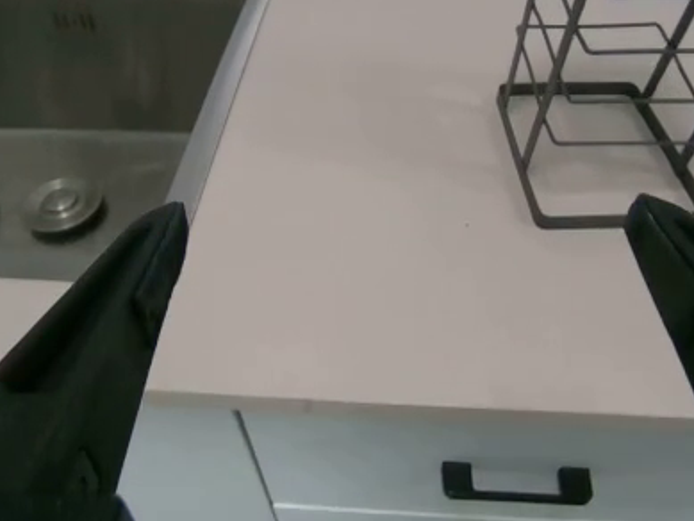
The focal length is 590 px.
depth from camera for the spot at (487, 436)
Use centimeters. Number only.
30.8
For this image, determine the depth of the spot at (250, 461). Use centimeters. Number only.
36.3
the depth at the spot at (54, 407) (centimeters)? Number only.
7.6
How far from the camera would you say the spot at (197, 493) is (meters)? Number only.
0.441
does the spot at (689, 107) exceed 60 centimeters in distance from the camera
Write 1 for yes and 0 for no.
0
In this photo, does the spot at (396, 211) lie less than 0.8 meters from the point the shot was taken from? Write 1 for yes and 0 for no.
1
